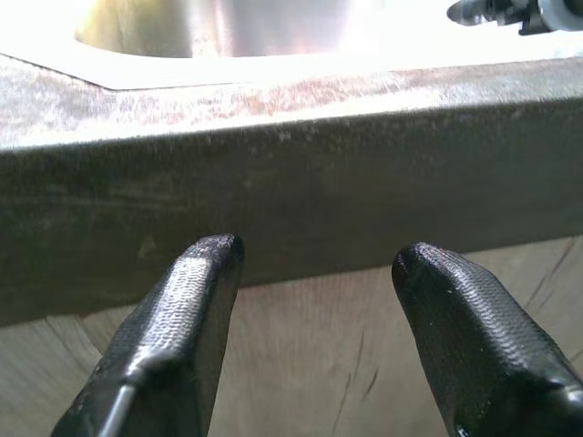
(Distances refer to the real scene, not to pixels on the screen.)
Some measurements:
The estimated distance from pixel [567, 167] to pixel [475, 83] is 5.1 centimeters.
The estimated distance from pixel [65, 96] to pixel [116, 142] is 3.7 centimeters.
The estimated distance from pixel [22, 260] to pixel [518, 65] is 19.7 centimeters.
